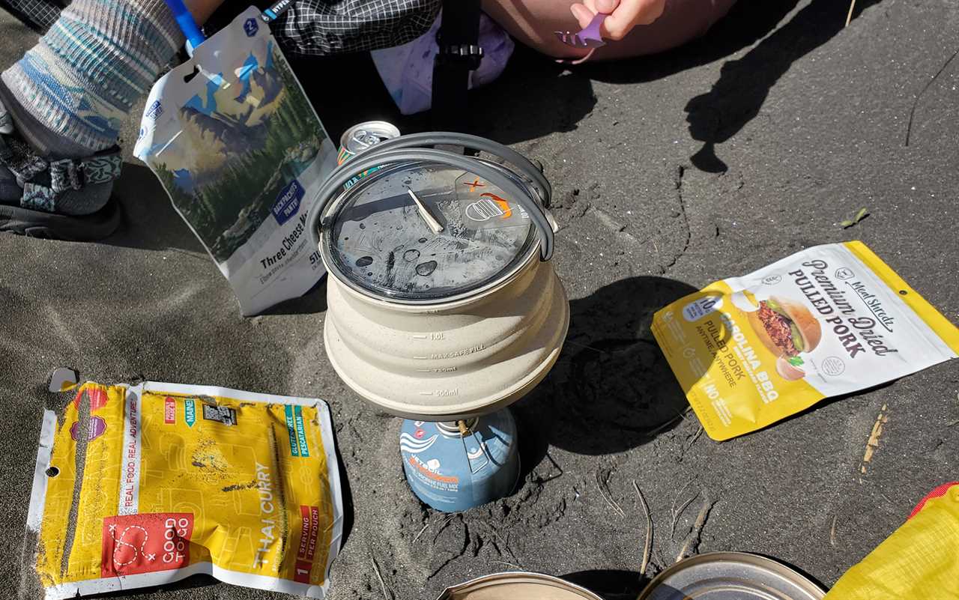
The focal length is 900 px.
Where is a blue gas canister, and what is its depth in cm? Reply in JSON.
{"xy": [461, 460], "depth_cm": 71.4}
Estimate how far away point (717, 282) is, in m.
0.867
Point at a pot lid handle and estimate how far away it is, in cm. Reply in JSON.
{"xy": [447, 159], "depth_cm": 54.7}
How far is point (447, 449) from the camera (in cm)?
71.8
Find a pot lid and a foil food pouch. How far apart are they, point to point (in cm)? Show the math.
Pot lid: pixel (425, 234), depth ≈ 60.0 cm
Foil food pouch: pixel (185, 491), depth ≈ 69.8 cm
Difference across the image ≈ 27.3 cm
Depth difference = 69.8 − 60.0 = 9.8 cm
Total distance = √(difference across the image² + depth difference²) = √(27.3² + 9.8²) = 29.0 cm
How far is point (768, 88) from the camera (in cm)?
103.6
